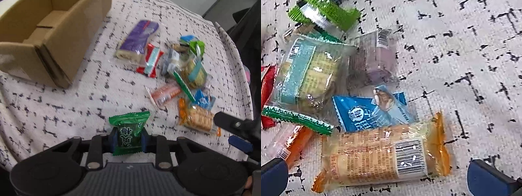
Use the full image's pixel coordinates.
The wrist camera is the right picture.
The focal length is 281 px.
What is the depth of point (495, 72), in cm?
19.6
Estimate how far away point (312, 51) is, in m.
0.22
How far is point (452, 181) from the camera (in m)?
0.18
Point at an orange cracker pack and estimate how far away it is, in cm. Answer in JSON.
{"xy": [384, 152], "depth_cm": 18.2}
